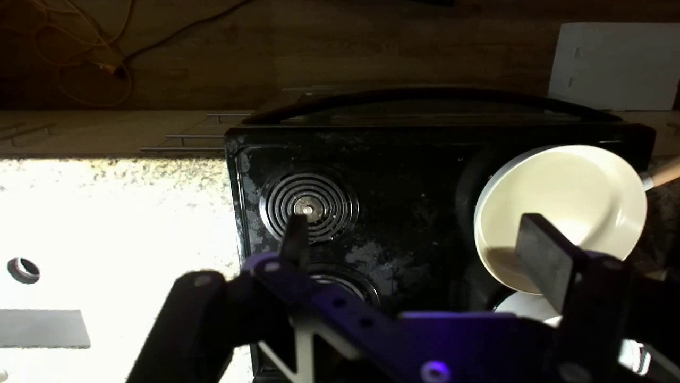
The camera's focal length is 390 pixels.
The depth of point (611, 35) is 1328 mm.
Measured from the camera, point (175, 304) is 98 mm away.
Point (504, 324) is at a depth of 95 mm.
Measured from the camera, point (264, 157) is 702 mm away.
Of point (318, 65) and point (219, 158), the more remote from the camera is point (318, 65).
Relative to the camera, point (390, 314) sits at a depth of 818 mm.
